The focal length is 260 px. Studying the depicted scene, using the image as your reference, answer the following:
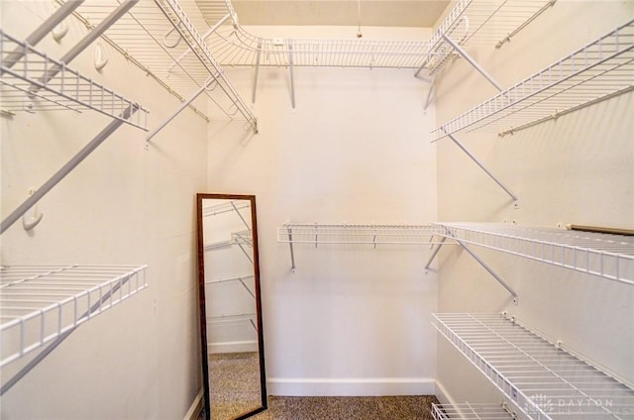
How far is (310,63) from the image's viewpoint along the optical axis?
5.95ft

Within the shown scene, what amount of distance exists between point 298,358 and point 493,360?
131cm

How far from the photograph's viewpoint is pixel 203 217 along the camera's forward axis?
167 centimetres

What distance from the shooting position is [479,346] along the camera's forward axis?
1.02 m

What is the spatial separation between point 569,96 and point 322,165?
1272mm

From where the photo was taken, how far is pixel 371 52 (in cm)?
157

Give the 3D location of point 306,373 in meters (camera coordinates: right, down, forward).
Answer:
(-0.07, 1.17, 1.84)

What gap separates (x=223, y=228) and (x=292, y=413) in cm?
129

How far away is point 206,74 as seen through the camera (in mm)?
1553

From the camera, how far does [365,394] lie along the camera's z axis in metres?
1.83

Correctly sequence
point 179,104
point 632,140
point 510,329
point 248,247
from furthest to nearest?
point 248,247 → point 179,104 → point 510,329 → point 632,140

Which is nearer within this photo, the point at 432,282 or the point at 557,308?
the point at 557,308

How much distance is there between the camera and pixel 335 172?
1.85 metres

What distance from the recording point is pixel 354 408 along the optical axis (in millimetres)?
1726

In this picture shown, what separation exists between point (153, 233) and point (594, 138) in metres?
1.76

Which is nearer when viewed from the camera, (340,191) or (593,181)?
(593,181)

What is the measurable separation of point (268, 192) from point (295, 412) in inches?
58.1

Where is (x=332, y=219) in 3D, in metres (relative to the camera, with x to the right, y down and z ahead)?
(0.11, 0.07, 1.85)

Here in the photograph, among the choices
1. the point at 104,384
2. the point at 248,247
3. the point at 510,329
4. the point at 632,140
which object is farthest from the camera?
the point at 248,247

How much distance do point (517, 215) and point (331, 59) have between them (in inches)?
57.9

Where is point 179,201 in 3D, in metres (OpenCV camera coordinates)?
(-0.78, -0.05, 1.48)

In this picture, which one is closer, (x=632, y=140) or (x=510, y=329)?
(x=632, y=140)

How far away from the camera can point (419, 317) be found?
1.86 m
